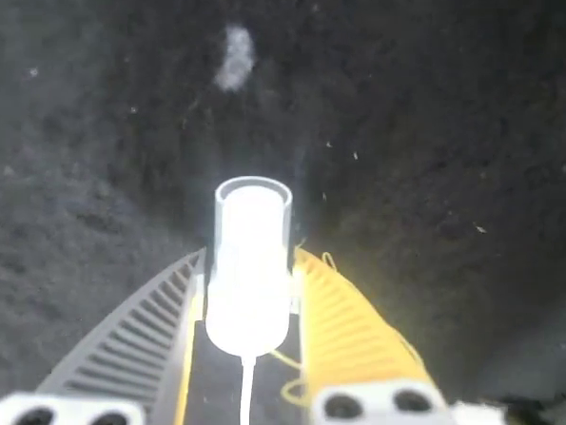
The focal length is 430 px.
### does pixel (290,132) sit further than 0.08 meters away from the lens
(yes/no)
Yes.

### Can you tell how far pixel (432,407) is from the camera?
0.077 meters.

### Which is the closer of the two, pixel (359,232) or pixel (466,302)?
Pixel (359,232).

